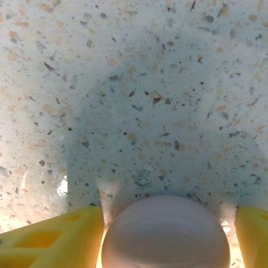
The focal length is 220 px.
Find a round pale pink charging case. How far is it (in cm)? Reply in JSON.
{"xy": [165, 235], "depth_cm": 7.3}
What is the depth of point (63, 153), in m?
0.09
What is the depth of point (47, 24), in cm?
7.2
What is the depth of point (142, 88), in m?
0.08
